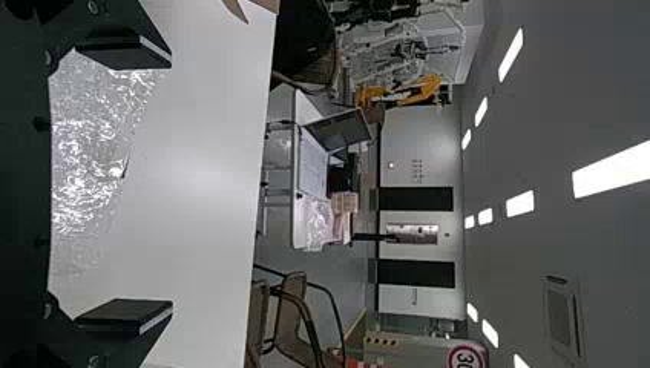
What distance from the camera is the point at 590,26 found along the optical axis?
308.6cm

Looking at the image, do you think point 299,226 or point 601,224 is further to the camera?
point 601,224

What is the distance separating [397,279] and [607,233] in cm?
713.8

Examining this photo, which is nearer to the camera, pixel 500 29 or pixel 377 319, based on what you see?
pixel 500 29

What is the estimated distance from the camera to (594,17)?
120.02 inches

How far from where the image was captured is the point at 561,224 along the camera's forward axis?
364.4 centimetres

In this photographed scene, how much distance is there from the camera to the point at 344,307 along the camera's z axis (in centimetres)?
623.0

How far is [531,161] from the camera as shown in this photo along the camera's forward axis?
459.0cm

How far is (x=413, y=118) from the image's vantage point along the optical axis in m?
9.496

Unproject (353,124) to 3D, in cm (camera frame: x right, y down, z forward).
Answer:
(9.1, -22.8, 132.1)

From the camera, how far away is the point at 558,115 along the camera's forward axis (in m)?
3.754

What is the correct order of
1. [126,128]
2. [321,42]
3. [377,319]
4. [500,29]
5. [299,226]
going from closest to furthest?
[126,128], [299,226], [321,42], [500,29], [377,319]

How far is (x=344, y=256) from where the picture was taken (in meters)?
6.283

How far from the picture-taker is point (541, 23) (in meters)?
4.194

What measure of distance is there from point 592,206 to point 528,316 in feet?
7.483

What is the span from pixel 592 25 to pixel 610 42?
0.384m

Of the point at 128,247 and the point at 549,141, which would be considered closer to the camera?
the point at 128,247

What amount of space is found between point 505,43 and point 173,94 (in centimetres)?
661.1

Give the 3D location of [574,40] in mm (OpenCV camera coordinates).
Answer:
(2502, -1458, 3387)

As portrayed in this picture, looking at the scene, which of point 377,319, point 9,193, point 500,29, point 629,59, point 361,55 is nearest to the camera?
point 9,193

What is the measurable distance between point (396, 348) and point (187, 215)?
8.033 metres

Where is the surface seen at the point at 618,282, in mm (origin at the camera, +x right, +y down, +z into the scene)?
(2318, 809, 2658)

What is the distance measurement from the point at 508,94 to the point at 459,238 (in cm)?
477.5
